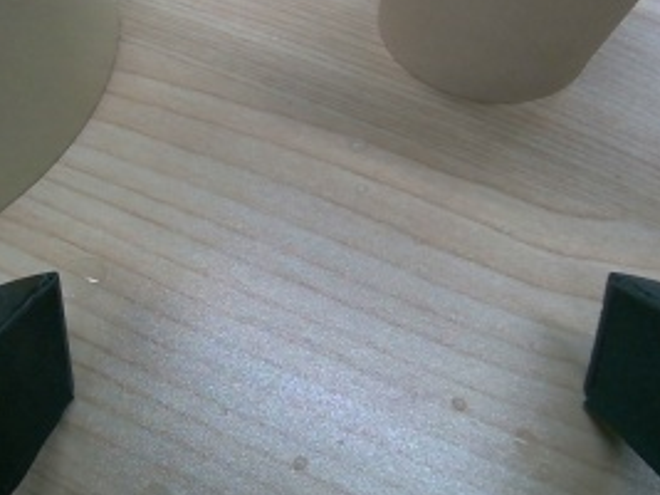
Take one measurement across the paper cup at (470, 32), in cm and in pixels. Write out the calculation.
Physical size ≈ 5.0 cm
Edge pixels: (379, 32), (611, 32)
Size in pixels = 611 − 379 = 232 px
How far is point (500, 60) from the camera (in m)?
0.114
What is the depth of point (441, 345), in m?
0.101
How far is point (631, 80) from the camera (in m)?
0.130
